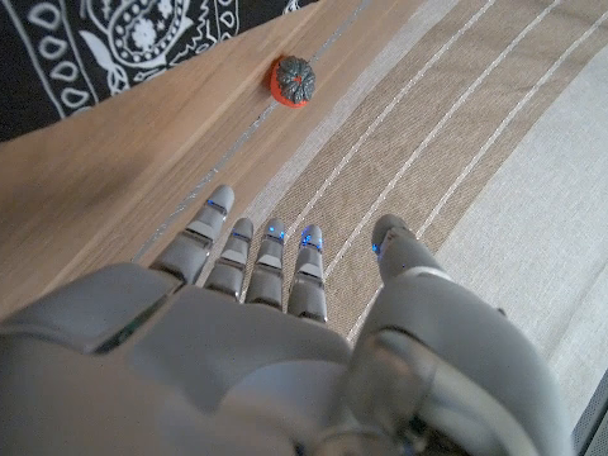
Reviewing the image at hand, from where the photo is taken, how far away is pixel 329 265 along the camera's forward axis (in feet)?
1.87

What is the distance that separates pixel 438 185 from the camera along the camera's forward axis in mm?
631

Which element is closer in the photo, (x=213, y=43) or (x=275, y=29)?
(x=213, y=43)

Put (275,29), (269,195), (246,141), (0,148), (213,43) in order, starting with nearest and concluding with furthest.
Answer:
(0,148)
(213,43)
(275,29)
(246,141)
(269,195)

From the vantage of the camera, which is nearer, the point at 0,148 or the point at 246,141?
the point at 0,148

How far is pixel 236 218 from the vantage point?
54.3 centimetres

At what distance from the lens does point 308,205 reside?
580 mm

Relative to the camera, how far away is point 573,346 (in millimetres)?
627

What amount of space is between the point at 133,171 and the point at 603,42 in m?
1.09

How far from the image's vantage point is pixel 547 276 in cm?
63.9

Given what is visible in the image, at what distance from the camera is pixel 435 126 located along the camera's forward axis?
647mm

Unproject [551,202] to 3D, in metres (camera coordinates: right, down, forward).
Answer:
(0.573, -0.055, 0.660)

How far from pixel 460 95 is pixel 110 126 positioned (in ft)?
2.39

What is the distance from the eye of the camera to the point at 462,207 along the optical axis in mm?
632

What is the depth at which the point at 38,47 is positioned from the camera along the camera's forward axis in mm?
94

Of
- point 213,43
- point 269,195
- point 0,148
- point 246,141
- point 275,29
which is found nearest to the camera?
point 0,148

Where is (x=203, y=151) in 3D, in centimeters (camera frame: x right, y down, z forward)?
(-9.3, -6.5, 26.1)

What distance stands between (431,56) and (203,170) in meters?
0.63

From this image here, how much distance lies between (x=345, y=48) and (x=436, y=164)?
1.109 ft

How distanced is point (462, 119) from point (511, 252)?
29.9 centimetres

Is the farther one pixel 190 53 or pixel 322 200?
pixel 322 200

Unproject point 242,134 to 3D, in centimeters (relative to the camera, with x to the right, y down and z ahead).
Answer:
(-6.7, -9.3, 31.0)

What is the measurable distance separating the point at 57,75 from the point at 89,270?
0.584 feet
